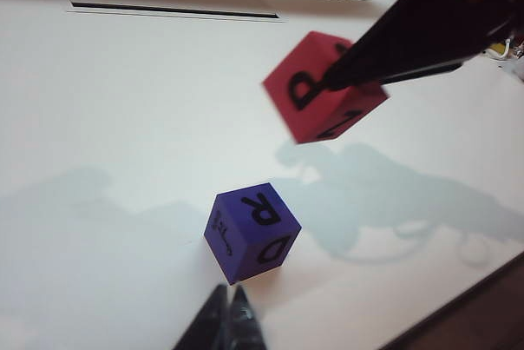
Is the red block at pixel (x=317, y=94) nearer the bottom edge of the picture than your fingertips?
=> No.
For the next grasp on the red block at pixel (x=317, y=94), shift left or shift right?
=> From what I can see, right.
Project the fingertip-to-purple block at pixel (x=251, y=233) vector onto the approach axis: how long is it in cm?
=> 15.5 centimeters or so.
